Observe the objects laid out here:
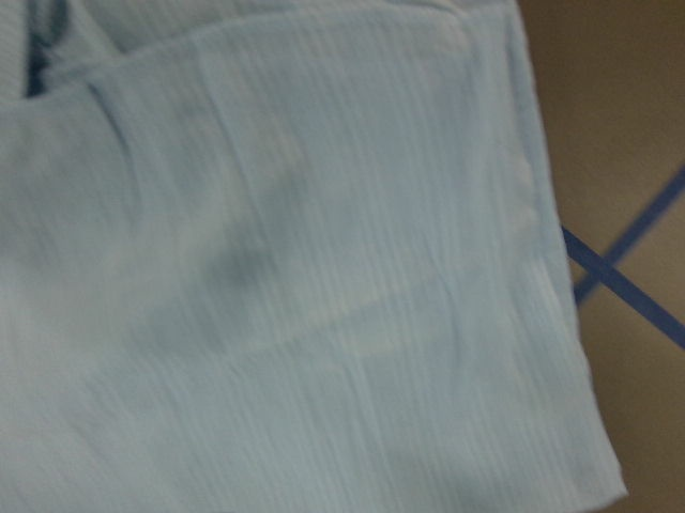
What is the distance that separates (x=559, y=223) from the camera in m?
0.257

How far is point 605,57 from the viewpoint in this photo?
0.234 m

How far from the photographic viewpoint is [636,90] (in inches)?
9.37

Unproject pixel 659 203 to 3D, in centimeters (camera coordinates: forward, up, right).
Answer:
(25.3, 2.6, 16.2)

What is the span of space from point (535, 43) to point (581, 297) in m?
0.133

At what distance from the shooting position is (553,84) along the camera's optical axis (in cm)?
23.8

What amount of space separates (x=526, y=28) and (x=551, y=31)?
0.040ft

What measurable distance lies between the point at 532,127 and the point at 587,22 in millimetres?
52

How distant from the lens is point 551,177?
250 mm

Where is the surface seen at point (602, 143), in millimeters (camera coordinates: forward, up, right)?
(245, 55, 128)

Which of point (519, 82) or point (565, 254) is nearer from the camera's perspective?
point (519, 82)

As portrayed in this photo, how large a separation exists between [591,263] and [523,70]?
106 mm

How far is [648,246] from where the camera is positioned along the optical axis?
26.0cm

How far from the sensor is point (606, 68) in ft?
0.773

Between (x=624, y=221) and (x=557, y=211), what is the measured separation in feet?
0.117

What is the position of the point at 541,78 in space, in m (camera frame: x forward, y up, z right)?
(0.237, 0.085, 0.095)

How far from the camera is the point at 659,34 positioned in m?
0.231

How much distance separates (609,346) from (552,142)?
0.120 metres

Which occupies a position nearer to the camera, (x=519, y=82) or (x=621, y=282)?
(x=519, y=82)

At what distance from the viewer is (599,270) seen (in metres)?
0.263
